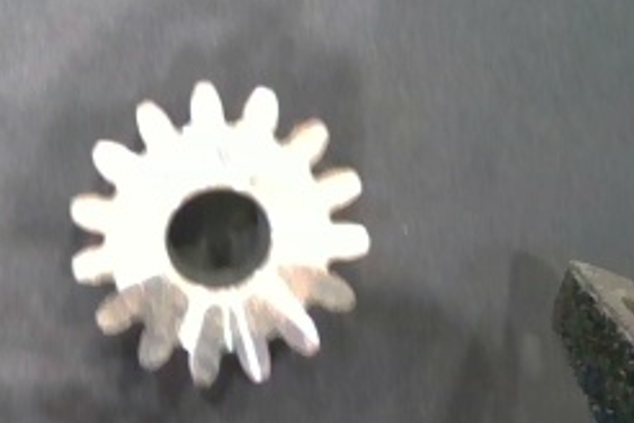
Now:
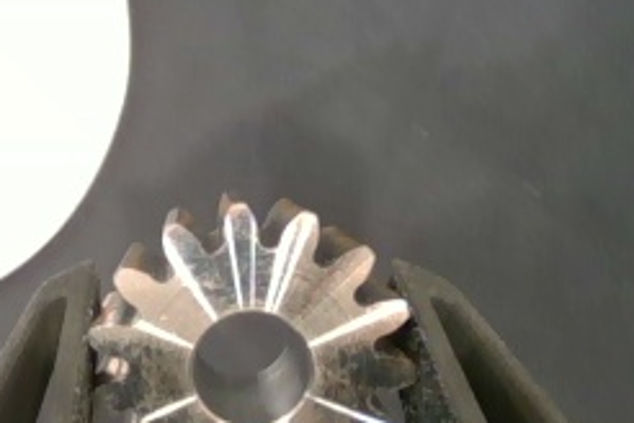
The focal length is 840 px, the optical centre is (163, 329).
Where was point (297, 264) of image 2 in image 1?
moved
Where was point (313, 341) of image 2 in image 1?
moved
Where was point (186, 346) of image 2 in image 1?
moved
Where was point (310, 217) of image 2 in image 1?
moved
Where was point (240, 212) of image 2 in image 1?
moved
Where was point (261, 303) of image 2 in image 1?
moved
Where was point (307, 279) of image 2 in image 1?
moved
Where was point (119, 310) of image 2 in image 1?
on the gripper
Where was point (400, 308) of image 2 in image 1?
on the gripper
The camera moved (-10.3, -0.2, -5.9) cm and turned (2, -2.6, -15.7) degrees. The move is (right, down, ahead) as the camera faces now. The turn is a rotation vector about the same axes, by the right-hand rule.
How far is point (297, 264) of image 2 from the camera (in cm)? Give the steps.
Match in image 1: it moved, so can't triangulate
Depth ≈ 10.5 cm
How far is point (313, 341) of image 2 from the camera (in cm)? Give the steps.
Match in image 1: it moved, so can't triangulate
Depth ≈ 10.5 cm
